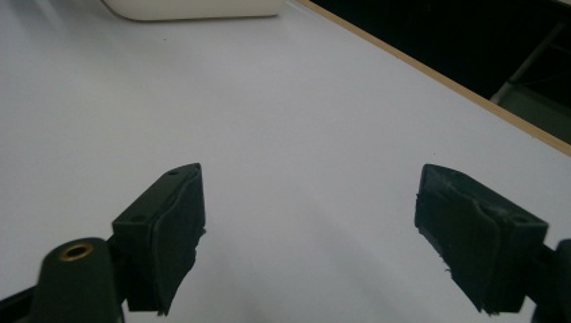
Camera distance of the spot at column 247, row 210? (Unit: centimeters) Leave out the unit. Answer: 17.9
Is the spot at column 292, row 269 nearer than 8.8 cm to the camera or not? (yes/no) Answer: no
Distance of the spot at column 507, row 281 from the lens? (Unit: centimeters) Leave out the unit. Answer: 6.3
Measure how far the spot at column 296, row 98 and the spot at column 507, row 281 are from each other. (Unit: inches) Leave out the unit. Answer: 9.5
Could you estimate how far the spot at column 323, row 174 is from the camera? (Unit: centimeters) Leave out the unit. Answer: 21.8
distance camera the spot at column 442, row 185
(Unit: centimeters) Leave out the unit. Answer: 7.9
